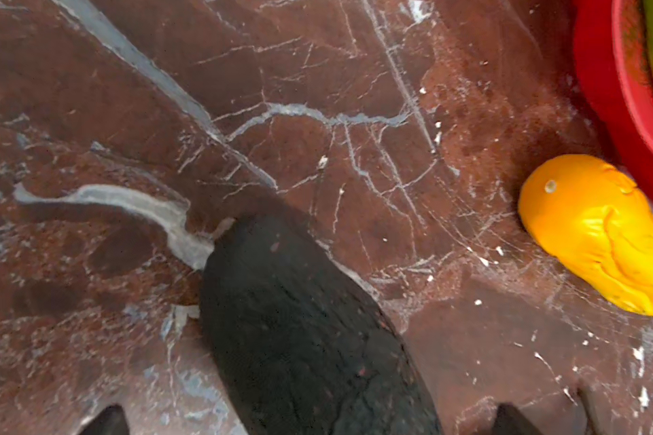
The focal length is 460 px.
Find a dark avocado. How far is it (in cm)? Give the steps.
Location: (332, 404)
Endpoints: (238, 416), (394, 330)
Size in pixels = sqrt((394 - 238)**2 + (416 - 330)**2) = 178 px
True size ~ 4.6 cm
Distance from the camera = focal length * true size / size in pixels = 460 * 4.6 / 178 = 11.9 cm
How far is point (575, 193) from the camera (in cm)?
19.6
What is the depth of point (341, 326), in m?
0.120
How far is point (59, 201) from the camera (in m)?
0.129
